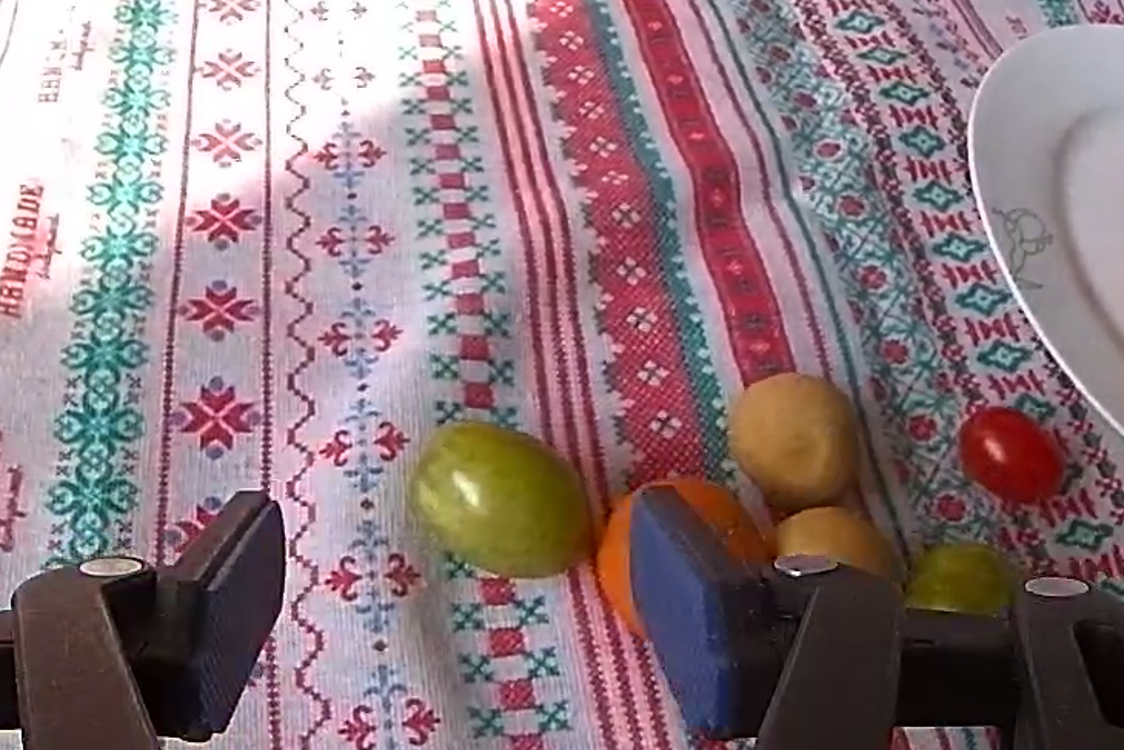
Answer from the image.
Operator: Which side of centre, right or left, is the only one the part of the patterned cloth near [265, 167] is absent from?
Robot: right
Operator: Would cropping away the left half of this picture keep the part of the patterned cloth near [265, 167] in view?
Robot: no
